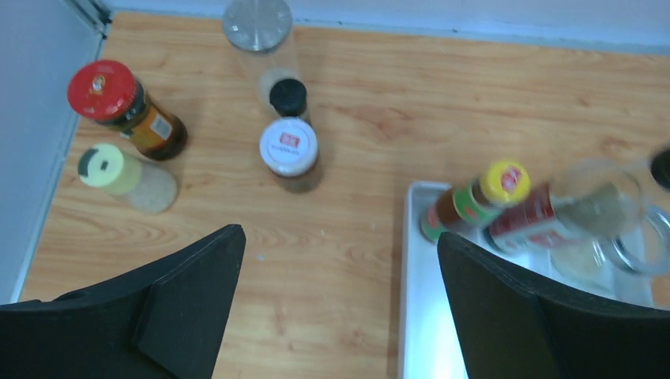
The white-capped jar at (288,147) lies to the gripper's left.
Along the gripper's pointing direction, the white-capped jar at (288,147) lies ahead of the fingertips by 184 millimeters.
